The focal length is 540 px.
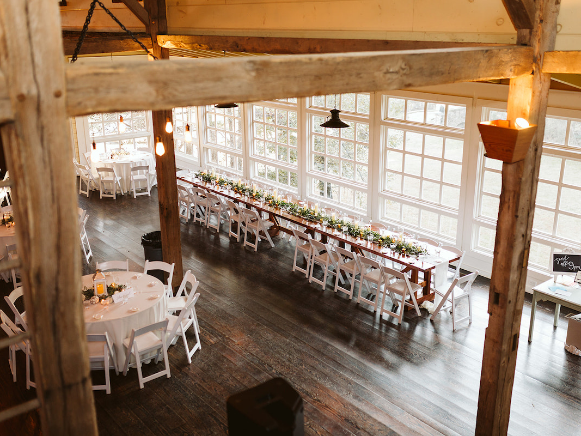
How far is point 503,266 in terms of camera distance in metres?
4.32

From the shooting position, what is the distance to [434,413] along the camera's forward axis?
530 cm

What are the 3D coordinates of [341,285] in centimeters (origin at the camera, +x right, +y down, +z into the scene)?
(78, 104, 823)

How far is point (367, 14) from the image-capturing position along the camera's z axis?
17.9 ft

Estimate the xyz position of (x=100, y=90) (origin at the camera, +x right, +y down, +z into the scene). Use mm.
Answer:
(-732, -490, 2075)

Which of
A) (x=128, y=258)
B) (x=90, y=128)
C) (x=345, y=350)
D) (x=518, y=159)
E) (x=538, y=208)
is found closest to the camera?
(x=518, y=159)

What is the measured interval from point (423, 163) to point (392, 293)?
2571 mm

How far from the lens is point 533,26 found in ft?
13.0

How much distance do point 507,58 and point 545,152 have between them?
158 inches

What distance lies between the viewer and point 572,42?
397cm

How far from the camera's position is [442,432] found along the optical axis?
16.5ft

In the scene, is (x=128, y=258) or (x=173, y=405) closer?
(x=173, y=405)

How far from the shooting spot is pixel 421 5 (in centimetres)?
498

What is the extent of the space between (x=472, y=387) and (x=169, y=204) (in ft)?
14.9

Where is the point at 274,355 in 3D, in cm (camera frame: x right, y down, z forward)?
(-19, 161, 630)

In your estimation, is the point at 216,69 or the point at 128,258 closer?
the point at 216,69

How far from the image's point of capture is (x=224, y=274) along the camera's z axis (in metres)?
8.51

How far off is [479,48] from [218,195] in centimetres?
741

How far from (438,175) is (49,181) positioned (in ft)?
24.9

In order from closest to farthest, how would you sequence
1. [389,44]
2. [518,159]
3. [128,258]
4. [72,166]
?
1. [72,166]
2. [518,159]
3. [389,44]
4. [128,258]

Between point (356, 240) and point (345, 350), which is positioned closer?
point (345, 350)

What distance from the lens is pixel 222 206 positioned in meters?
10.4

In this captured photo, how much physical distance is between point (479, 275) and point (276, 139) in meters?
5.28
